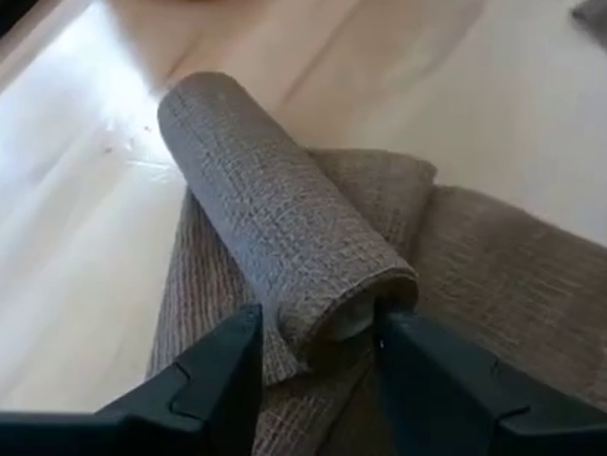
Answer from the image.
estimated depth of the bandage at pixel [281, 214]: 12.0 centimeters
measured distance the bandage at pixel [281, 214] to pixel [362, 344]: 3.8 centimeters
pixel [231, 358] range from camera: 7.4 centimeters
